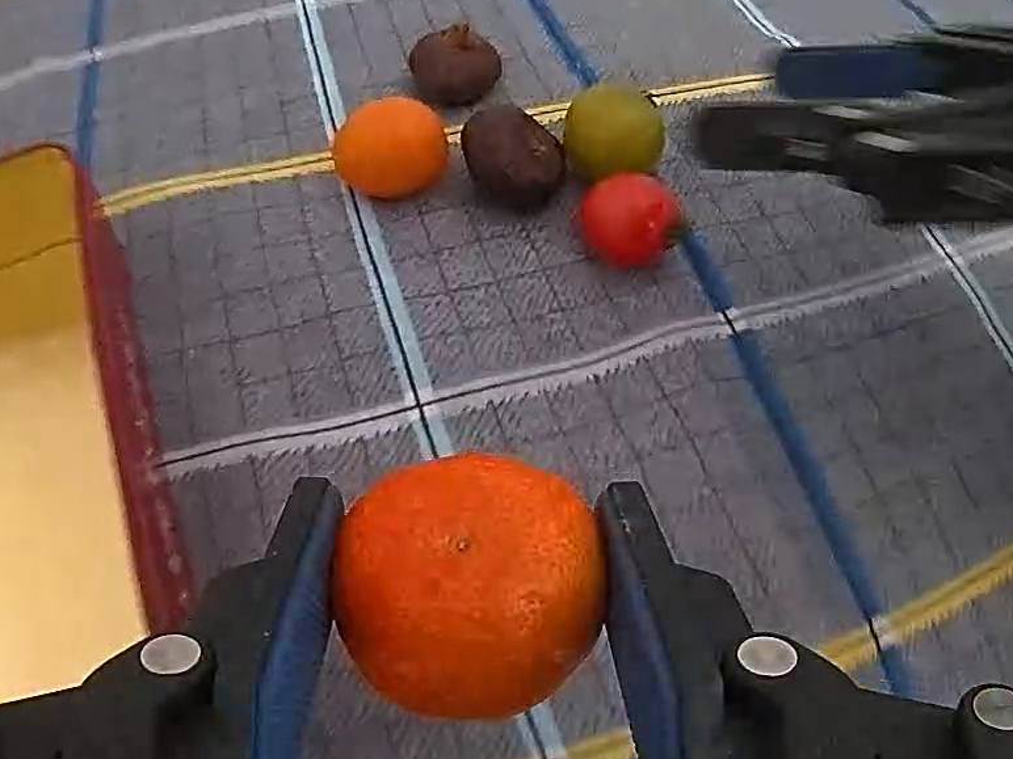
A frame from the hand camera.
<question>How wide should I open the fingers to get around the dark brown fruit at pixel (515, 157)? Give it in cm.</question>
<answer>3.9</answer>
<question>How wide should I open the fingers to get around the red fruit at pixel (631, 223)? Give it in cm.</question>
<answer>3.3</answer>
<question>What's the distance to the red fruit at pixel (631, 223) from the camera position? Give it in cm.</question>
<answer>24.9</answer>
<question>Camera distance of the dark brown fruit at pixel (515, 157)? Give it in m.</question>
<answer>0.264</answer>
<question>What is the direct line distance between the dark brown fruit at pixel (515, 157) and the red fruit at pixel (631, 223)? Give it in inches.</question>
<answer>1.8</answer>
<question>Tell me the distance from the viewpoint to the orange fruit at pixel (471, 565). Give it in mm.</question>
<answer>98</answer>
